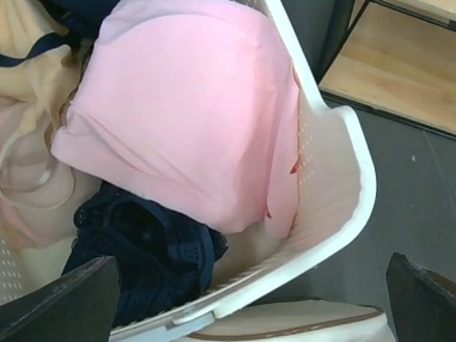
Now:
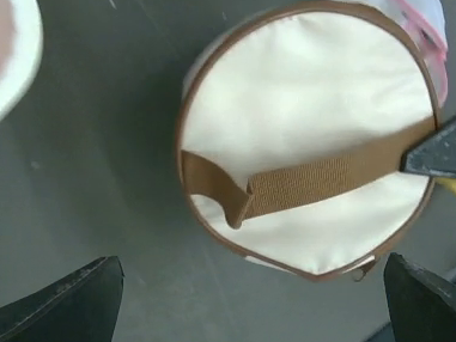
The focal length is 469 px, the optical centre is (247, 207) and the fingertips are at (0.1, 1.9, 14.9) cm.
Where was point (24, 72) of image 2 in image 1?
[355, 230]
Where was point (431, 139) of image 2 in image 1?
out of view
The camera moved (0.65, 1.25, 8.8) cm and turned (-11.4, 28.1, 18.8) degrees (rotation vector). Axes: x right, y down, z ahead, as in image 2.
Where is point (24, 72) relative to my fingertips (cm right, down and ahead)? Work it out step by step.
In image 1: (355, 230)
Lens distortion: small
Corrected for the turn = (355, 230) rotated by (11.4, -28.1, -18.8) degrees = (109, 138)
Parallax in x = 109 − 24 = 85 px
Pixels from centre = 109 − 247 = -138 px
Depth = (focal length × move right − pixels from centre × move ahead) / parallax = (469 × 0.65 − (-138) × 8.8) / 85 = (304.85 − (-1214.4)) / 85 = 1519.25 / 85 = 17.9 cm
Right of the camera = (x − centre x) × depth / focal length = (24 − 247) × 17.9 / 469 = -8.5 cm
Down from the camera = (y − centre y) × depth / focal length = (72 − 207) × 17.9 / 469 = -5.2 cm
From the fingertips = (right, down, depth) − fingertips = (-8.5, -5.2, 17.9) − (0.1, 1.9, 14.9) = (-8.6, -7.1, 3.0) cm
Is that point where the fingertips would close? no
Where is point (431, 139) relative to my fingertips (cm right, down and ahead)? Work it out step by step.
In image 1: out of view, so can't triangulate
Estimated depth ≈ 28.5 cm
Right of the camera = (x − centre x) × depth / focal length = (431 − 247) × 28.5 / 469 = 11.2 cm
Down from the camera = (y − centre y) × depth / focal length = (139 − 207) × 28.5 / 469 = -4.1 cm
From the fingertips = (right, down, depth) − fingertips = (11.2, -4.1, 28.5) − (0.1, 1.9, 14.9) = (11.1, -6.0, 13.6) cm
Is that point where the fingertips would close? no
